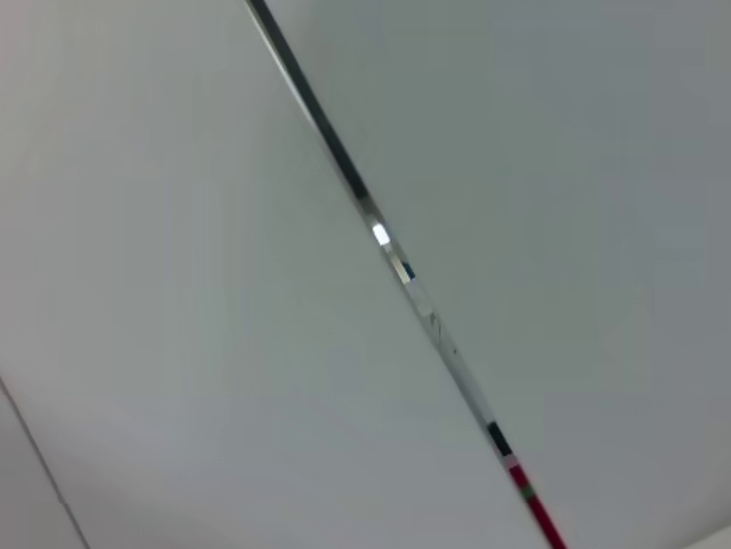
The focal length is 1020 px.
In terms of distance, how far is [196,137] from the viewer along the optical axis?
846mm

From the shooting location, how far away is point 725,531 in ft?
2.748

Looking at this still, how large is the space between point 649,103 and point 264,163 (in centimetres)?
31.1

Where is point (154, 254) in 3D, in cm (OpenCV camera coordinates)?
(-17.5, -1.7, 85.5)

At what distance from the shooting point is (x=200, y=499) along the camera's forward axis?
86.6 cm

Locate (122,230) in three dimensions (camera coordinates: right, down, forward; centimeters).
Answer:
(-20.2, -3.7, 85.7)

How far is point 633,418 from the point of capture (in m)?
0.821

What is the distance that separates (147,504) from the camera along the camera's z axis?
870 millimetres

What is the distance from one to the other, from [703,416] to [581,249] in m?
0.165

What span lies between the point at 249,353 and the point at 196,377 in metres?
0.049

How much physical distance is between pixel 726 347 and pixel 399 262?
0.879ft

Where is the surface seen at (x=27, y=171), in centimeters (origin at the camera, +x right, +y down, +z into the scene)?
(-28.0, -8.6, 86.2)

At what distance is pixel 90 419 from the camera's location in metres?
0.870

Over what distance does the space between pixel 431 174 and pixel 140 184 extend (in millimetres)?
241

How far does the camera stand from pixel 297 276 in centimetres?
84.5

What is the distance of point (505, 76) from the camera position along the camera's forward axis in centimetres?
80.3

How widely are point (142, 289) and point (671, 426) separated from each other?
1.462 feet

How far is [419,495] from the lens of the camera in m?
0.849
